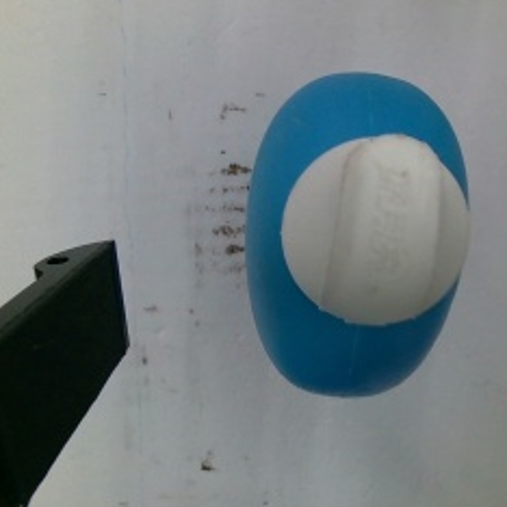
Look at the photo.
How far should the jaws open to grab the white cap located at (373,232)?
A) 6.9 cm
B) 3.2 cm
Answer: B
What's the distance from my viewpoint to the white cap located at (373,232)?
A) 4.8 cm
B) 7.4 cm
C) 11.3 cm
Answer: B
